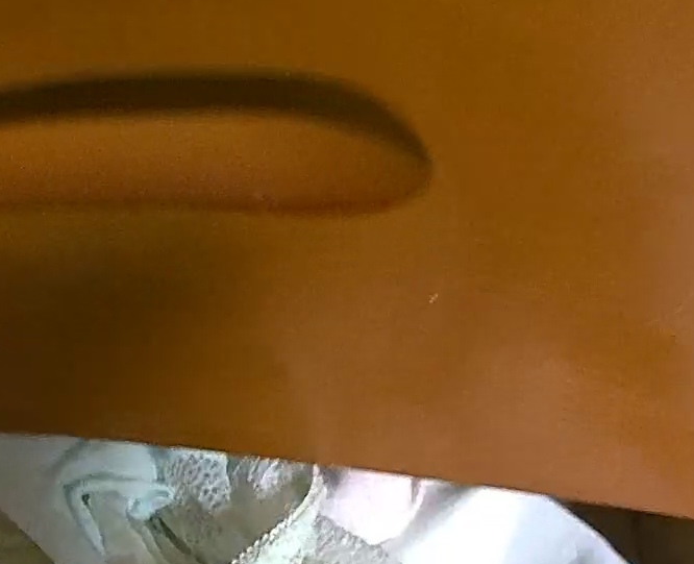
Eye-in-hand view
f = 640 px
Prompt: What's the distance from my viewpoint to point (612, 99)?
A. 14.9 cm B. 7.4 cm
Response: B

Prompt: Which is nearer to us in this shot, point (269, 483) or point (126, 40)?
A. point (126, 40) B. point (269, 483)
Response: A

Prompt: between point (190, 557) and point (452, 318) which is further from camera
A. point (190, 557) B. point (452, 318)
Response: A

Prompt: Please verify whether the lens is less than 6 cm from point (347, 325).
A. No B. Yes
Response: A

Prompt: What is the distance between point (190, 557) and point (612, 99), measured point to point?
A. 11.9 cm B. 5.5 cm C. 2.6 cm
Response: A

